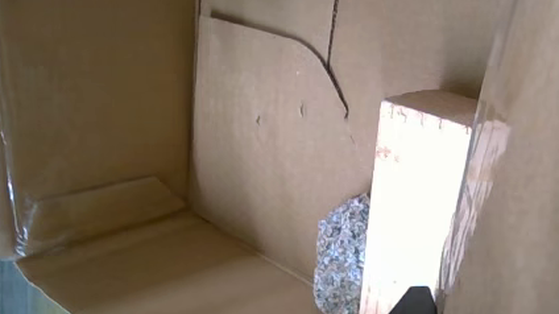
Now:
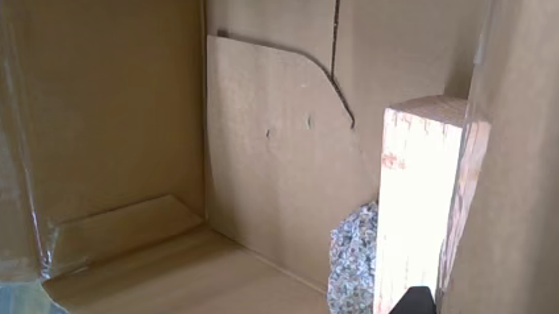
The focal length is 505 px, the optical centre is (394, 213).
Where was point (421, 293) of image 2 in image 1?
on the gripper
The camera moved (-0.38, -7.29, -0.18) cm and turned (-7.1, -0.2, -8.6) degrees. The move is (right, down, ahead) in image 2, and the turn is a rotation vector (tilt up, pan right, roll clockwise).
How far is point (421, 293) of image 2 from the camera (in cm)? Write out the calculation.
In image 1: it moves with the camera, so can't triangulate
Depth by eye ≈ 9.9 cm
